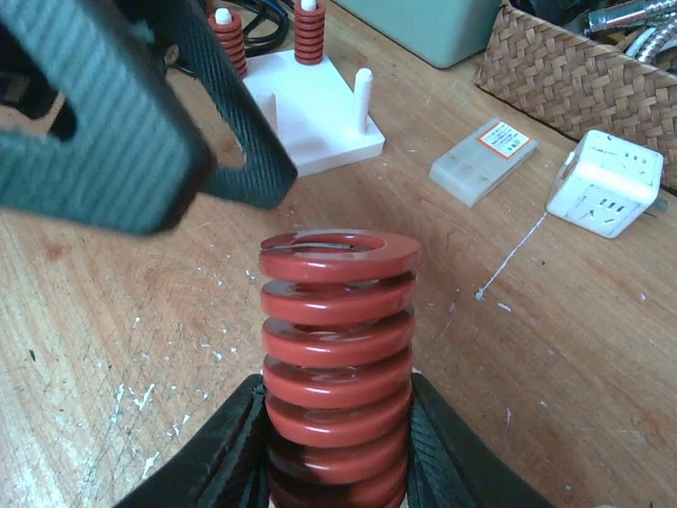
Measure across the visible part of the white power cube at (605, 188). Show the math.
True span ≈ 7.4 cm
Opposite edges: (589, 231), (625, 140)
Apparent span = √((625 − 589)² + (231 − 140)²) = 98 px
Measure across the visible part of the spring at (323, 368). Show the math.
True span ≈ 2.6 cm
Opposite edges: (263, 368), (410, 368)
Apparent span = 410 − 263 = 147 px
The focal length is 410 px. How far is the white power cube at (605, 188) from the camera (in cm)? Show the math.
Depth = focal length × true span / apparent span = 410 × 7.4 / 98 = 31.0 cm
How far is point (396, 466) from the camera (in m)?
0.076
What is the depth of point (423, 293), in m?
0.298
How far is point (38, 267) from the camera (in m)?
0.292
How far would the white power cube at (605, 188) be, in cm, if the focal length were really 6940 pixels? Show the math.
Depth = focal length × true span / apparent span = 6940 × 7.4 / 98 = 524.0 cm
